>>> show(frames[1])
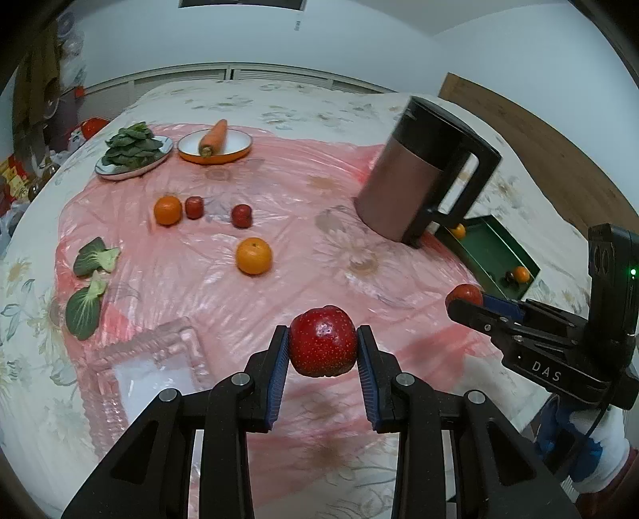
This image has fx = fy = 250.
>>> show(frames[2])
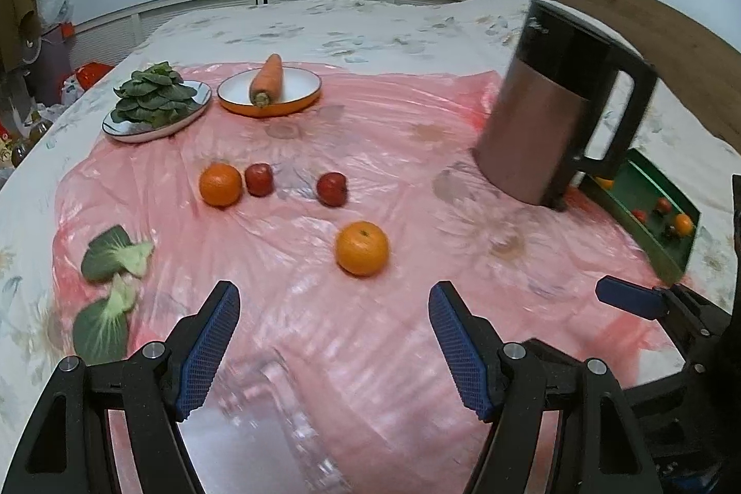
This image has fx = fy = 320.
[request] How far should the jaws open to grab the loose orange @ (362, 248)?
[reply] ~1.7 inches
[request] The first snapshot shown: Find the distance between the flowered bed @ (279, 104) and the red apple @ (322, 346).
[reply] ~38.2 inches
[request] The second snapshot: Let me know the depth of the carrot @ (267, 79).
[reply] ~17.2 inches
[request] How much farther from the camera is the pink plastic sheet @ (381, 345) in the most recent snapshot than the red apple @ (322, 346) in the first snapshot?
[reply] 4.1 inches
